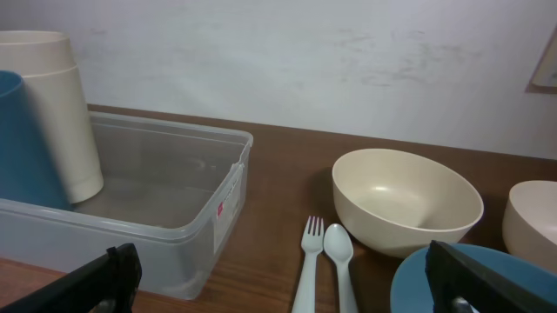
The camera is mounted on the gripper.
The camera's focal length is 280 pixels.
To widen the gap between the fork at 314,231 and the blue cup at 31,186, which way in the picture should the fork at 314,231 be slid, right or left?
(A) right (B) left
(A)
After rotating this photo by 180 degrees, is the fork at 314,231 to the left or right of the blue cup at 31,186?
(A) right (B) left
(B)
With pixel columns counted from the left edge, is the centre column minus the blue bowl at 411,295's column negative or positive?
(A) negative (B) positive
(A)
